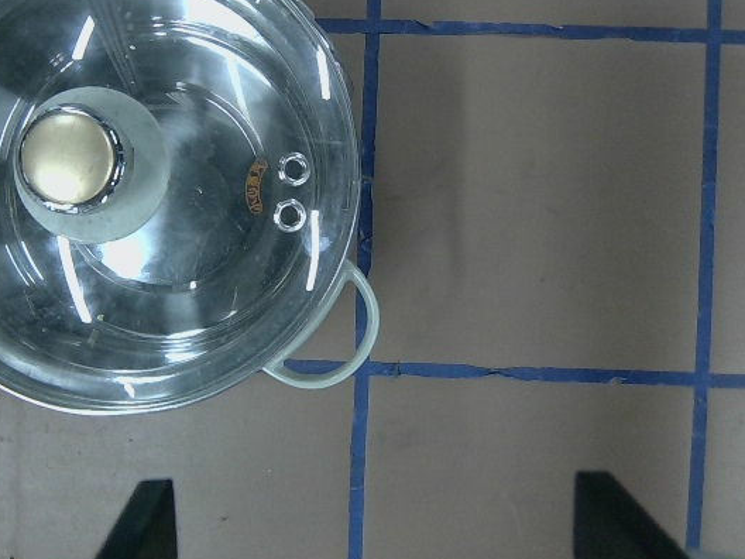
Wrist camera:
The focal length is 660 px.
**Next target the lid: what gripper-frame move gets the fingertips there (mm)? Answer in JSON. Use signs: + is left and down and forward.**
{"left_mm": 94, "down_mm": -79, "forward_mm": 111}

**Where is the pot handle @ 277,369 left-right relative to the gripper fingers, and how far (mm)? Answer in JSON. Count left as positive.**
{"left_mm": 36}

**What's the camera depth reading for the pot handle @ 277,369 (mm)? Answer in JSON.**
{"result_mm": 342}

